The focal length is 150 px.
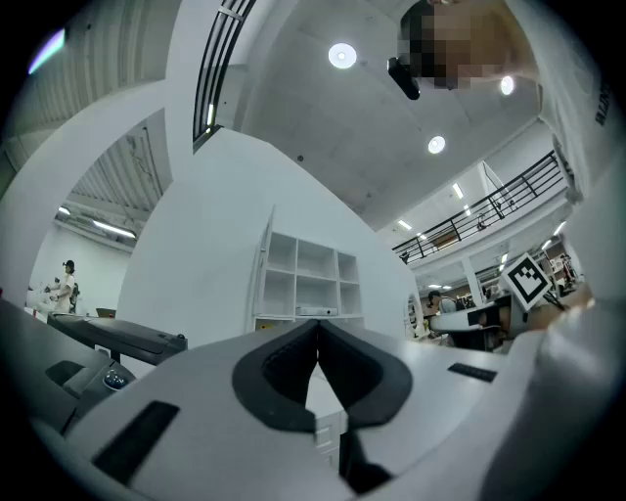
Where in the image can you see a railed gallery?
(488, 203)

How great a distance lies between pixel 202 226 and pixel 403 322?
285.0cm

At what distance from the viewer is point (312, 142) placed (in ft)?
13.10

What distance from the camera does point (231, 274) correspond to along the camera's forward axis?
3.533 ft

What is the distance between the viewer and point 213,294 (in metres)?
0.95

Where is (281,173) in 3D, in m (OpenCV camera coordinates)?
(-0.442, -1.024, 1.862)

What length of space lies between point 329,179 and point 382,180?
6.430 ft

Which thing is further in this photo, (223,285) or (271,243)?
(271,243)

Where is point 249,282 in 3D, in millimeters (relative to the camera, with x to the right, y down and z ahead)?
(-518, 273, 1131)

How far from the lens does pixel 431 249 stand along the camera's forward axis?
4.44 metres

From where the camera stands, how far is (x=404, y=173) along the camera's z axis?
432.2cm

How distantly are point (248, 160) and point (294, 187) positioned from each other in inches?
27.53

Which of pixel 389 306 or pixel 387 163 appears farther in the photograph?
pixel 387 163

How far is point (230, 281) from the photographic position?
1.05 m

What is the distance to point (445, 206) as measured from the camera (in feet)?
14.78

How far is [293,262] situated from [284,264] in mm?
213

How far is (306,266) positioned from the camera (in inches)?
57.92

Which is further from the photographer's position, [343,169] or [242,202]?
[343,169]
